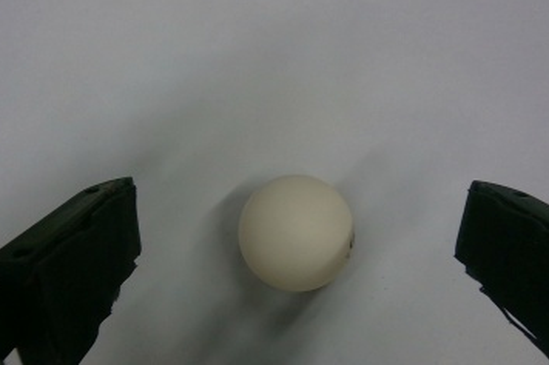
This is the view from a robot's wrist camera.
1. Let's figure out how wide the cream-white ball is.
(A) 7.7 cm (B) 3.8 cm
(B) 3.8 cm
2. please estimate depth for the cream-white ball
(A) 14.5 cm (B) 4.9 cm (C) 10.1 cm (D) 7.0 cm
(C) 10.1 cm
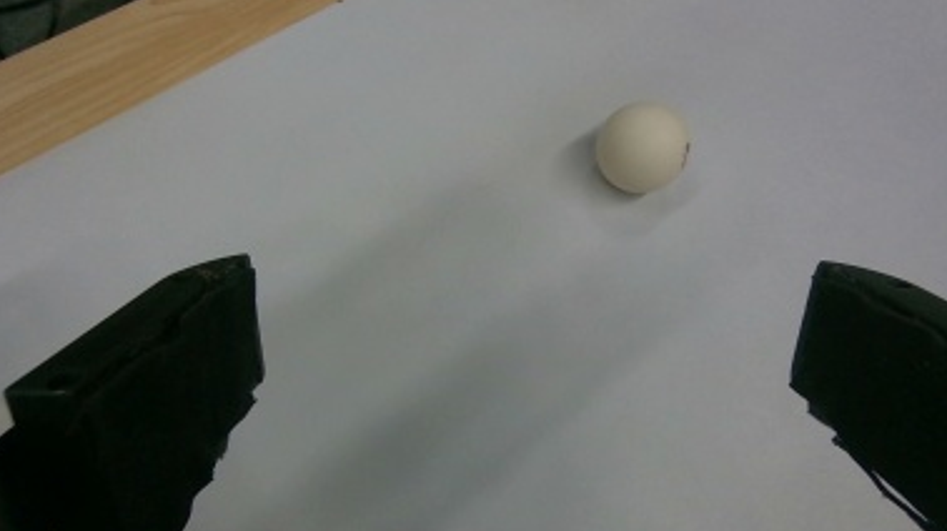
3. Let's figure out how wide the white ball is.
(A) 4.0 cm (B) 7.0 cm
(A) 4.0 cm
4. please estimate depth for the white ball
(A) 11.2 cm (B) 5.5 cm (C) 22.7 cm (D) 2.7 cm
(C) 22.7 cm
